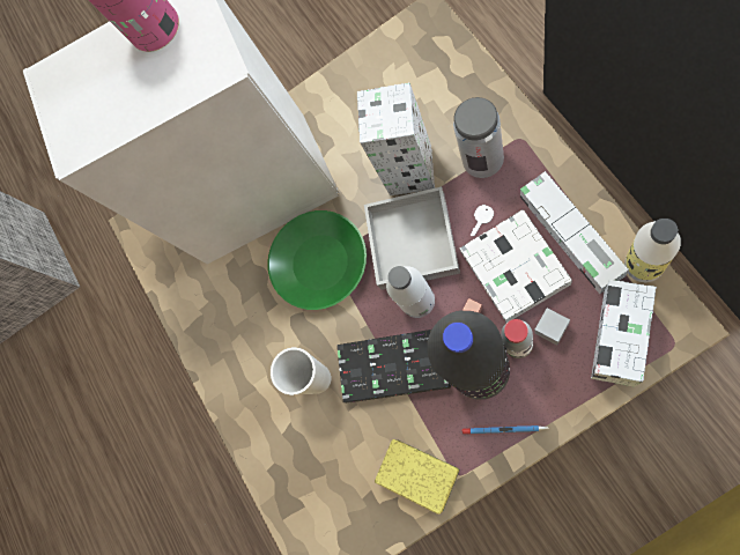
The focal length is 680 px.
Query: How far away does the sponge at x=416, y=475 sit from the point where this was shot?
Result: 0.963 m.
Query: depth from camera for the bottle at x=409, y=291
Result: 0.931 m.
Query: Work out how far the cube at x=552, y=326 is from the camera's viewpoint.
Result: 0.965 m.
